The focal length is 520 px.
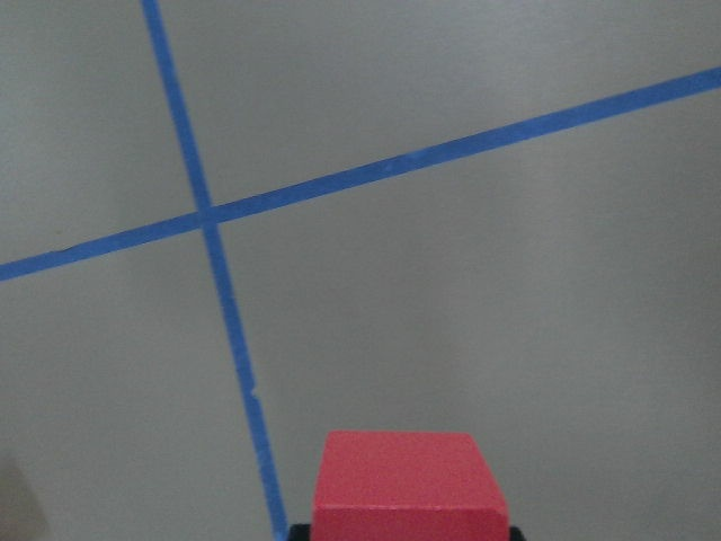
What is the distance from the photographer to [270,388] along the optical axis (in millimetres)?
295

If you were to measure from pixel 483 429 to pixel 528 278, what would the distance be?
0.083 m

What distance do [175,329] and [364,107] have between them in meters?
0.167

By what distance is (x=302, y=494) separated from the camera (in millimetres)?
293

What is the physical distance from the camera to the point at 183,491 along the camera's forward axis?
0.305 metres

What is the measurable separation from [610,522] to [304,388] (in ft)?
0.567

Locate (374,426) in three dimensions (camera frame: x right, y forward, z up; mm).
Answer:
(8, 285, -87)

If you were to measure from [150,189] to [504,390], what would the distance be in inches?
9.07

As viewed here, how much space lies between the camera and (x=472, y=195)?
0.902 feet

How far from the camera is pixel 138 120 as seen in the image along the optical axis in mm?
308

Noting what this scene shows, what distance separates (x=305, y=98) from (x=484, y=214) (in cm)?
11.8

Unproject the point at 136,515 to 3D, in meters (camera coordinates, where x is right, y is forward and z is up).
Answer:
(-0.134, 0.311, -0.148)

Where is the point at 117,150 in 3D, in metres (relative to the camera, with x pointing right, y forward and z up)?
(-0.145, 0.310, 0.071)

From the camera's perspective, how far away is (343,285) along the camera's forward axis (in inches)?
11.32

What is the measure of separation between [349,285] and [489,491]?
0.164 meters

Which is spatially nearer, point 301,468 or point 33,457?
point 301,468

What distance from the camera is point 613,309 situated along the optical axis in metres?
0.263

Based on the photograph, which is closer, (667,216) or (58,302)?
(667,216)

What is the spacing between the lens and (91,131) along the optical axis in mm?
313

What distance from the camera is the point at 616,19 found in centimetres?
26.2

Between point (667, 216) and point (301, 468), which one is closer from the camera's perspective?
point (667, 216)
